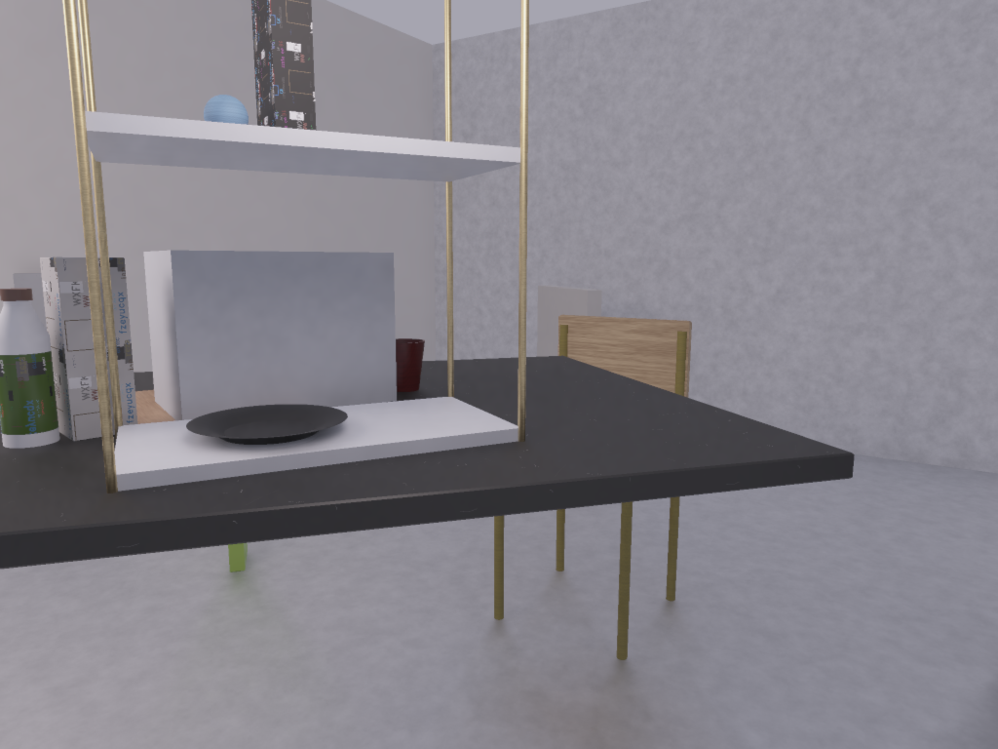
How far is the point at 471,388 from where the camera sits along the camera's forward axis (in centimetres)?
116.1

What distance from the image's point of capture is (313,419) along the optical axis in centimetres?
82.9

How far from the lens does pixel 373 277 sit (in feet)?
3.312

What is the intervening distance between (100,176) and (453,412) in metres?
0.486

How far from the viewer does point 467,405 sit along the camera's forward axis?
95.0 centimetres

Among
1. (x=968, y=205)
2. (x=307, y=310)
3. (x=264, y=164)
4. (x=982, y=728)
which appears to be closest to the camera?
(x=264, y=164)

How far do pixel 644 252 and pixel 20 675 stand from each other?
11.721 ft

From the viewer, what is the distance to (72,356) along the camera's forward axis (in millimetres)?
802

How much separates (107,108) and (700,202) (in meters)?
3.030

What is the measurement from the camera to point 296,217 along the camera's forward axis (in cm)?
399.9

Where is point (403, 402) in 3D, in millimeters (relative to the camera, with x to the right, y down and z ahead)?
(-131, 38, 968)

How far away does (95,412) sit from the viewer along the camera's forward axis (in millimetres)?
825

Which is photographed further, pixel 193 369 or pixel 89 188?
pixel 193 369

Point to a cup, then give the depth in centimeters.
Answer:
(408, 364), 111.6 centimeters

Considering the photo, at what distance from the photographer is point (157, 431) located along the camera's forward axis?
0.798 metres

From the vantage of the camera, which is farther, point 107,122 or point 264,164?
point 264,164

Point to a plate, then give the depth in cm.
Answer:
(267, 423), 82.0 cm

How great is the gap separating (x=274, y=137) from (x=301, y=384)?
0.397 meters

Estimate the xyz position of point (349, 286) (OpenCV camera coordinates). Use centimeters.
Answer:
(-21.1, -12.5, 99.0)
